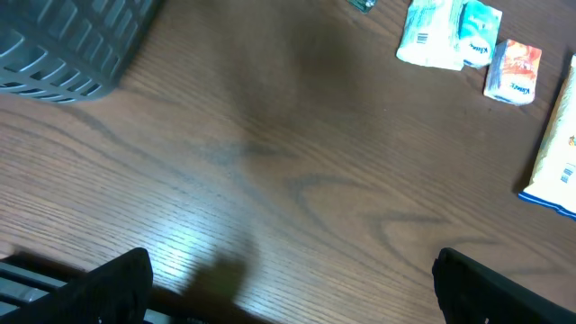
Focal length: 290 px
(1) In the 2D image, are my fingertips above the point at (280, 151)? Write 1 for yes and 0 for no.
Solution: 0.
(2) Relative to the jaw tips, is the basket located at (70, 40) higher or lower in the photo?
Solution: Higher.
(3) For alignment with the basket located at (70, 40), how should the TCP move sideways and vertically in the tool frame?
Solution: Left: 5.7 in; up: 2.4 in.
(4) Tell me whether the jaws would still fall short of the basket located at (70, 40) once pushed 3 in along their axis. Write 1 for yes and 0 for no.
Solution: 1
